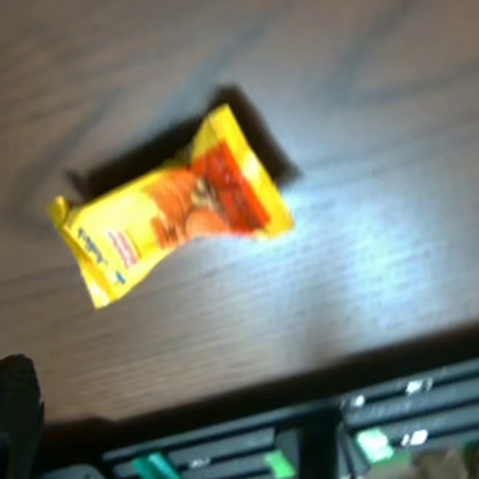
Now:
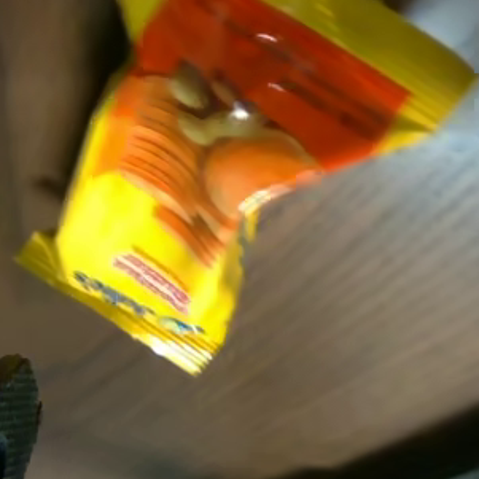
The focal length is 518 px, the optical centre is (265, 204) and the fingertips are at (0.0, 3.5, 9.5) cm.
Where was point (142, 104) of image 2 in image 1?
[181, 180]
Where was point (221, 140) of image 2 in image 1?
[203, 206]
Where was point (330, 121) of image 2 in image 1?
[241, 217]
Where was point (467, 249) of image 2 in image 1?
[259, 297]
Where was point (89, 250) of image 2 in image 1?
[98, 221]
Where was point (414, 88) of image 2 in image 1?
[272, 219]
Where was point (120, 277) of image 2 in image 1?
[104, 239]
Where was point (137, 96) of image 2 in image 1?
[181, 177]
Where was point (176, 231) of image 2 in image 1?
[156, 231]
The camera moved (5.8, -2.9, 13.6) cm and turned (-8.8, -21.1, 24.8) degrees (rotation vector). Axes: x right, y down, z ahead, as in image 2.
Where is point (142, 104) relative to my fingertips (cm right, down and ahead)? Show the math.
Match in image 1: (181, 180)
Lens distortion: small
With the camera's turn undone = (181, 180) rotated by (8.8, 21.1, -24.8) degrees = (349, 97)
Shift in x = 349 − 142 = 207 px
Pixels from centre = 349 − 265 = 84 px
Depth = (focal length × move right − pixels from centre × move ahead) ÷ shift = (518 × 5.8 − 84 × 13.6) ÷ 207 = (3004.4 − 1142.4) ÷ 207 = 1862 ÷ 207 = 9.0 cm
Right of the camera = (x − centre x) × depth ÷ focal length = (142 − 265) × 9.0 ÷ 518 = -2.1 cm
Down from the camera = (y − centre y) × depth ÷ focal length = (104 − 204) × 9.0 ÷ 518 = -1.7 cm
Offset = (right, down, depth) − fingertips = (-2.1, -1.7, 9.0) − (0.0, 3.5, 9.5) = (-2.1, -5.2, -0.5) cm
Would the fingertips close on that exact spot? no
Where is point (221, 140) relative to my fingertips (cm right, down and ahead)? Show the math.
Match in image 1: (203, 206)
Lens distortion: small
With the camera's turn undone = (203, 206) rotated by (8.8, 21.1, -24.8) degrees = (380, 111)
Shift in x = 380 − 221 = 159 px
Pixels from centre = 380 − 265 = 115 px
Depth = (focal length × move right − pixels from centre × move ahead) ÷ shift = (518 × 5.8 − 115 × 13.6) ÷ 159 = (3004.4 − 1564) ÷ 159 = 1440.4 ÷ 159 = 9.1 cm
Right of the camera = (x − centre x) × depth ÷ focal length = (221 − 265) × 9.1 ÷ 518 = -0.8 cm
Down from the camera = (y − centre y) × depth ÷ focal length = (140 − 204) × 9.1 ÷ 518 = -1.1 cm
Offset = (right, down, depth) − fingertips = (-0.8, -1.1, 9.1) − (0.0, 3.5, 9.5) = (-0.8, -4.6, -0.4) cm
Would the fingertips close on that exact spot? no
